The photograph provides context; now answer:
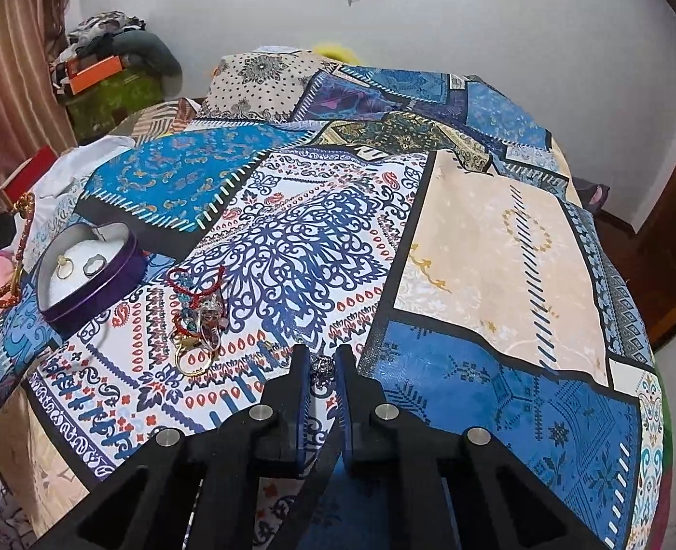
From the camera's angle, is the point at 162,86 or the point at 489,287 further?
the point at 162,86

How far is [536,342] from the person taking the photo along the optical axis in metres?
0.14

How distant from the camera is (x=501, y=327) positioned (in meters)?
0.15

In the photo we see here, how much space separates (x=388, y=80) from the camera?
59.0cm

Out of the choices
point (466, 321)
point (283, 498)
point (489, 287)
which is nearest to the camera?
point (283, 498)

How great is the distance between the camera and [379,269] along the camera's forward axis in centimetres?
16.1

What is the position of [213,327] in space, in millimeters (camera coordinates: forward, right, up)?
(131, -59, -25)

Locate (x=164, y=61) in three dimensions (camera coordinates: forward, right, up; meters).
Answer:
(1.076, -0.890, 1.152)

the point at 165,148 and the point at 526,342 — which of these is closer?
the point at 526,342

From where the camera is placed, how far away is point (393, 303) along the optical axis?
0.14 meters

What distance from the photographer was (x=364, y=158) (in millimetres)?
290

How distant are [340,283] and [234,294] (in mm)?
54

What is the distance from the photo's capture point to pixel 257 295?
0.14 metres

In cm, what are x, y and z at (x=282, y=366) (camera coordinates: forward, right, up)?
(12.1, -2.3, -3.9)

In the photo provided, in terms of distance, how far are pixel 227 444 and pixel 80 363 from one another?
11.4 cm

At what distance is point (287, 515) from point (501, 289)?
16.9 centimetres

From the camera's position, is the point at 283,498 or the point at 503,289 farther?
the point at 503,289

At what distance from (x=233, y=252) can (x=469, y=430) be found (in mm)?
142

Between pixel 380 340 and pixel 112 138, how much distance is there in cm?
107.9

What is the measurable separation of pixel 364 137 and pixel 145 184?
0.27m

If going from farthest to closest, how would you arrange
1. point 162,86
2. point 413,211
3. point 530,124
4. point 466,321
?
point 162,86 → point 530,124 → point 413,211 → point 466,321

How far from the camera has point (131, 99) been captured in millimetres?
1076

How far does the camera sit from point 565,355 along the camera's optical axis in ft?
0.45
